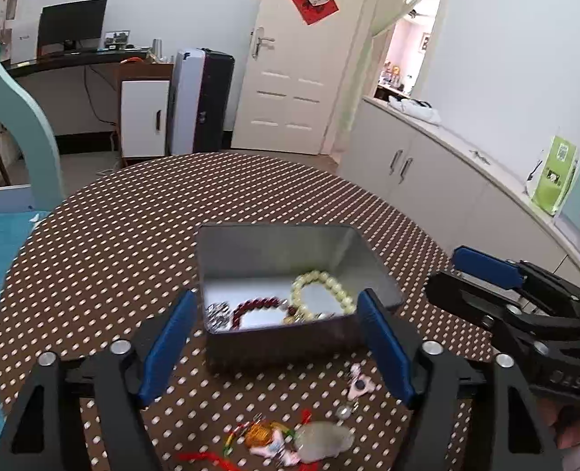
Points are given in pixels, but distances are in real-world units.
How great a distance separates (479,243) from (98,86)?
93.86 inches

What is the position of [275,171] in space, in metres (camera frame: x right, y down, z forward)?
(-0.024, -0.104, 0.443)

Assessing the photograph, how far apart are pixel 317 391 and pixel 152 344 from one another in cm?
15.3

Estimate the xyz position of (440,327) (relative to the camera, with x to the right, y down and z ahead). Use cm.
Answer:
(16.9, 10.4, 26.3)

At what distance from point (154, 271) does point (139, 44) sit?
6.440ft

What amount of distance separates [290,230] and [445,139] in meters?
1.00

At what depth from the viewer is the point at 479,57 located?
0.97 m

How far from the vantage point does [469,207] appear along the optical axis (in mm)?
809

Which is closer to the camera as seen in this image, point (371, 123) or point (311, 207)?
point (311, 207)

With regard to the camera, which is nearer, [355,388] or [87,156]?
[355,388]

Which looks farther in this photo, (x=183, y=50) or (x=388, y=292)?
(x=183, y=50)

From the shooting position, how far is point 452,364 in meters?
0.07

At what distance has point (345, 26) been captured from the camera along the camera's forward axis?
170.1 cm

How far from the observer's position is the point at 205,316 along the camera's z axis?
14.1cm

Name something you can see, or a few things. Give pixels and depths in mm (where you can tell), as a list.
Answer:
- open grey tin box [276, 241]: 234 mm
- red bead bracelet [254, 311]
- cream bead bracelet [323, 296]
- pearl [343, 413]: 168 mm
- round brown dotted table [119, 246]: 239 mm
- amber pendant [259, 434]: 140 mm

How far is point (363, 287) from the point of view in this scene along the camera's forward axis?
235 millimetres

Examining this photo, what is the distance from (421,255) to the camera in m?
0.36

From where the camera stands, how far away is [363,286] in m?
0.23
